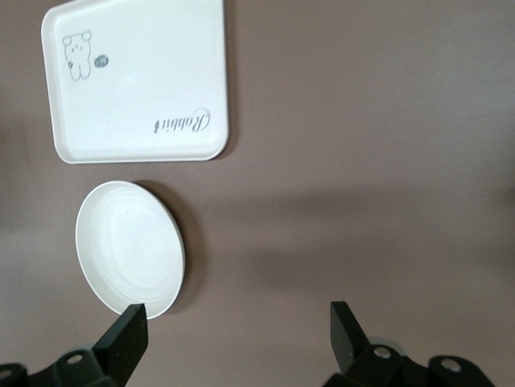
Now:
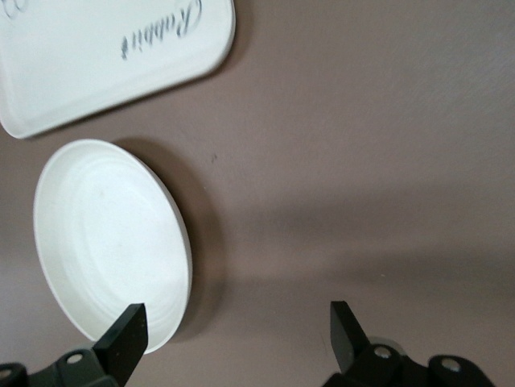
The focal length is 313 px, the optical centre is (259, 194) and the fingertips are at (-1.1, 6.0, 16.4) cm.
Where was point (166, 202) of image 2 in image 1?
[172, 226]
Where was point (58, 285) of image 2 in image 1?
[87, 269]
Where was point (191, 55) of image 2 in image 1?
[200, 144]
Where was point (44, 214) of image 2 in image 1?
[83, 222]
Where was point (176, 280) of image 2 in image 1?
[172, 275]
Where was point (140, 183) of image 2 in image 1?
[155, 211]
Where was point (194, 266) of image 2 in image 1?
[186, 266]
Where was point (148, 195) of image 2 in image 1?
[160, 219]
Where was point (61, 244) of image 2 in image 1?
[92, 242]
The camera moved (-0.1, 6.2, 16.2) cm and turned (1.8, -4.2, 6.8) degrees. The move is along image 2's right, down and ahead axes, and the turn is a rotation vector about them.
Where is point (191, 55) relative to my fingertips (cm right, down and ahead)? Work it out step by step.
Same point in image 1: (200, 144)
Lens distortion: small
Corrected for the turn = (200, 144) rotated by (-1.8, 4.2, -6.8) degrees = (219, 160)
Disparity in y = 160 - 55 = 105 px
Pixels from centre = 160 - 194 = -34 px
Depth = (focal length * move down - pixels from centre * move ahead) / disparity = (313 * 6.2 - (-34) * 16.2) / 105 = (1940.6 - (-550.8)) / 105 = 2491.4 / 105 = 23.7 cm
Right of the camera ≈ -5.2 cm
Down from the camera ≈ -10.7 cm
Offset = (right, down, depth) - fingertips = (-5.2, -10.7, 23.7) - (-1.1, 6.0, 16.4) = (-4.1, -16.7, 7.3) cm
Between the fingers? no
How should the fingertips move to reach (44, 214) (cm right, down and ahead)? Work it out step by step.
Same point in image 1: (83, 222)
Lens distortion: small
Corrected for the turn = (83, 222) rotated by (-1.8, 4.2, -6.8) degrees = (116, 249)
Disparity in x = 116 - 44 = 72 px
Pixels from centre = 116 - 259 = -143 px
Depth = (focal length * move right - pixels from centre * move ahead) / disparity = (313 * (-0.1) - (-143) * 16.2) / 72 = (-31.3 - (-2316.6)) / 72 = 2285.3 / 72 = 31.7 cm
Right of the camera ≈ -22.0 cm
Down from the camera ≈ 2.1 cm
Offset = (right, down, depth) - fingertips = (-22.0, 2.1, 31.7) - (-1.1, 6.0, 16.4) = (-20.9, -3.9, 15.3) cm
Between the fingers? no
